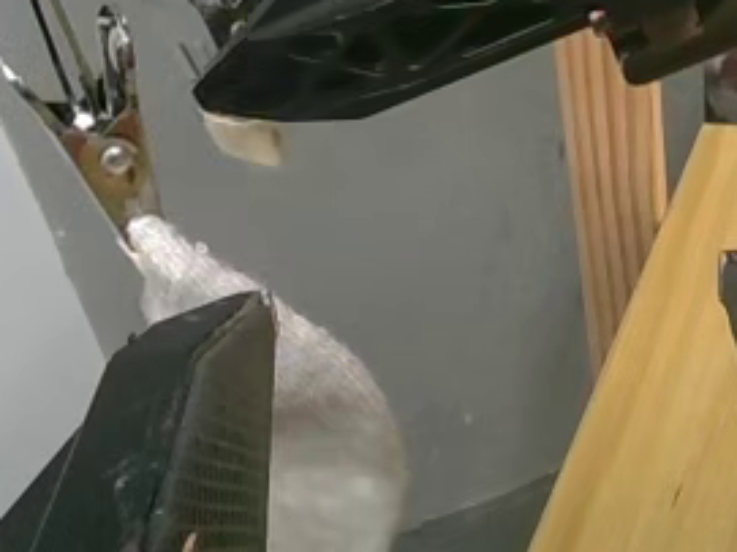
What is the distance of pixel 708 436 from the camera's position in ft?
1.295

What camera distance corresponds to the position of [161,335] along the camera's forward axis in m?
0.088

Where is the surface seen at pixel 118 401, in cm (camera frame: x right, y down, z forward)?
(-1.8, 0.9, 8.0)

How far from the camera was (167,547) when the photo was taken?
0.227 feet

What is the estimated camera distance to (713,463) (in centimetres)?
38.5

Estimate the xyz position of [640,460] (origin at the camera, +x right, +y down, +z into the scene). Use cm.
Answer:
(10.1, 6.8, 38.9)

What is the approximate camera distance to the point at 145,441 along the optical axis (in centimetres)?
7.6

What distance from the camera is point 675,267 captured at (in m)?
0.474

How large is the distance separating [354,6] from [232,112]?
0.030 meters

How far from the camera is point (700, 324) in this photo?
0.444 metres

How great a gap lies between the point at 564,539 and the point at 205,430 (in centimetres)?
31.0

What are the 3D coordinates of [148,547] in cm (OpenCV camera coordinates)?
(-1.3, 1.7, 6.8)

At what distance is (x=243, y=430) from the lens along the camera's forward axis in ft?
0.298

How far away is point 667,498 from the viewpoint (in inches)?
14.72
